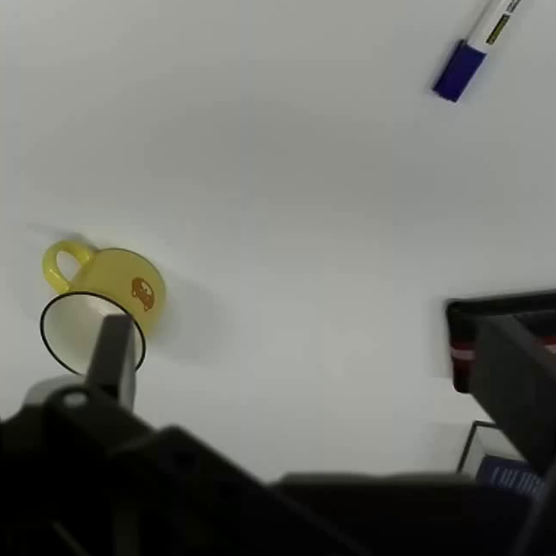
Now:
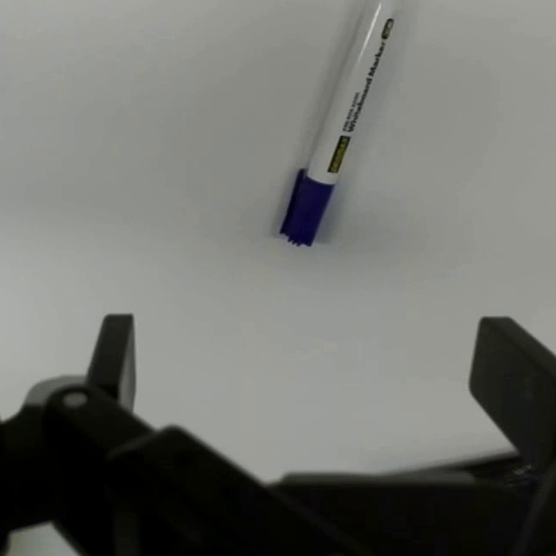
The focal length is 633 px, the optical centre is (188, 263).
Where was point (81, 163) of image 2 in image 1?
[286, 15]
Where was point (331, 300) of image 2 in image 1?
[457, 149]
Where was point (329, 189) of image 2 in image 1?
[483, 56]
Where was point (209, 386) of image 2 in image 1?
[341, 211]
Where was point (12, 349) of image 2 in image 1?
[190, 164]
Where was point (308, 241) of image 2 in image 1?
[455, 98]
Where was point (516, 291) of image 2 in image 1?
out of view
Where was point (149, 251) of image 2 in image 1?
[322, 94]
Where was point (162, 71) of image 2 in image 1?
out of view
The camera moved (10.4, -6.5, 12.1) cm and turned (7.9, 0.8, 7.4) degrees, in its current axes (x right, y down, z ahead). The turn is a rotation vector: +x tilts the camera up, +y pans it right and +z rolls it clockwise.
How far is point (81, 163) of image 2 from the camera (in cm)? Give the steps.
Same point in image 1: (286, 15)
Lens distortion: small
Corrected for the turn = (286, 15) rotated by (-7.9, -0.8, -7.4) degrees = (247, 102)
Disparity in x = 247 - 81 = 166 px
Pixels from centre = 247 - 188 = 59 px
Depth = (focal length * move right - pixels from centre * move ahead) / disparity = (633 * 10.4 - 59 * 12.1) / 166 = (6583.2 - 713.9) / 166 = 5869.3 / 166 = 35.4 cm
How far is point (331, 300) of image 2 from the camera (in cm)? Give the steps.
Same point in image 1: (457, 149)
Lens distortion: small
Corrected for the turn = (457, 149) rotated by (-7.9, -0.8, -7.4) degrees = (431, 205)
Disparity in x = 431 - 331 = 100 px
Pixels from centre = 431 - 188 = 243 px
Depth = (focal length * move right - pixels from centre * move ahead) / disparity = (633 * 10.4 - 243 * 12.1) / 100 = (6583.2 - 2940.3) / 100 = 3642.9 / 100 = 36.4 cm
